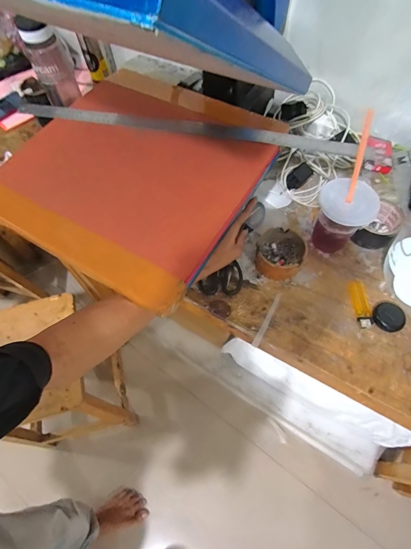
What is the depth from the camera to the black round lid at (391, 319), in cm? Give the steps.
Opposite edges: (371, 317), (406, 317)
True span across the line of sight ≈ 5.6 cm
Span in pixels = 406 − 371 = 35 px
Focal length ≈ 310 px
Depth = focal length × true span ÷ span in pixels = 310 × 5.6 ÷ 35 = 49.6 cm
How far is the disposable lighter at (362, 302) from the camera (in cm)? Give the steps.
Opposite edges: (353, 281), (367, 328)
True span across the line of sight ≈ 8.3 cm
Span in pixels = √((367 − 353)² + (328 − 281)²) = 49 px
Depth = focal length × true span ÷ span in pixels = 310 × 8.3 ÷ 49 = 52.5 cm
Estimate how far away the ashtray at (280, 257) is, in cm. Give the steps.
Opposite edges: (280, 227), (280, 280)
True span across the line of sight ≈ 9.5 cm
Span in pixels = 280 − 227 = 53 px
Depth = focal length × true span ÷ span in pixels = 310 × 9.5 ÷ 53 = 55.6 cm
